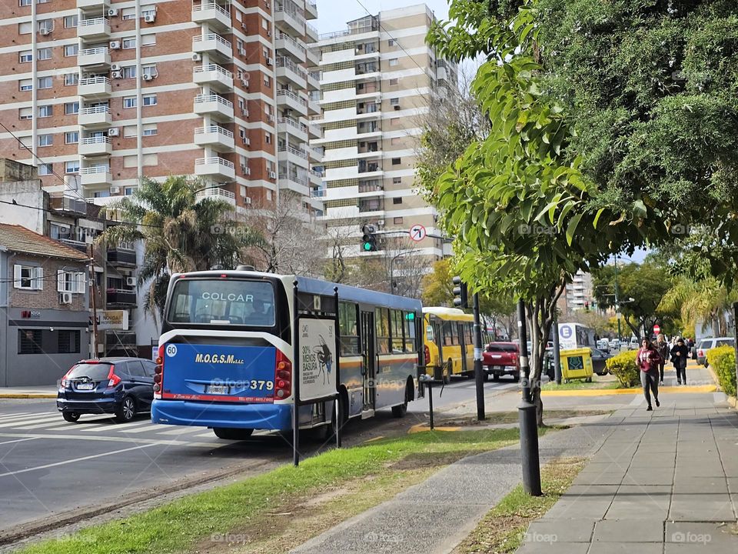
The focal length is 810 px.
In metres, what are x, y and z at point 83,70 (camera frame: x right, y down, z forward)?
(-22.93, -16.57, 64.94)

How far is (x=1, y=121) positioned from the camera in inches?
2655

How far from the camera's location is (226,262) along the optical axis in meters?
42.0

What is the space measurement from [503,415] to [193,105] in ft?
162

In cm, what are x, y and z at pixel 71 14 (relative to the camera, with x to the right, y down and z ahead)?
(-2395, -2116, 6519)

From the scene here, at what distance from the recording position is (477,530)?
263 inches

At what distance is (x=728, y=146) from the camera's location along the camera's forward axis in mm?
4680

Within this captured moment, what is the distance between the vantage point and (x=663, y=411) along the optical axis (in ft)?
59.4

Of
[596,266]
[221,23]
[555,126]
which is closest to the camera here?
[555,126]

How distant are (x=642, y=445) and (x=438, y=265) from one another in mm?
53950

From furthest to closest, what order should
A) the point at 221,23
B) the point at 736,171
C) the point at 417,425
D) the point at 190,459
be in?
the point at 221,23 → the point at 417,425 → the point at 190,459 → the point at 736,171

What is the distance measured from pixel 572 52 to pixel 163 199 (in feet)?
127

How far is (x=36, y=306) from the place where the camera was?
41.6m

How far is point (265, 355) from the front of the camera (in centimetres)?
1323

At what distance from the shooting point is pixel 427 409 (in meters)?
22.2

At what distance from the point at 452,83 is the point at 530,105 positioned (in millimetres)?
20393

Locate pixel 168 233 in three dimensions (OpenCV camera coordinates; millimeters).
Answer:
(-10244, -2222, 41375)

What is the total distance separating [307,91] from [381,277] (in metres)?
25.9

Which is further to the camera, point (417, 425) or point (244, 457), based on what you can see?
point (417, 425)

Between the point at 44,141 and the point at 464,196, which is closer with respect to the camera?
the point at 464,196

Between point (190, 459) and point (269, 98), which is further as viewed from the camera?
point (269, 98)

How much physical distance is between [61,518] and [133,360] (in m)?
12.3

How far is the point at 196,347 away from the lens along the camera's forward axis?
13.5 m
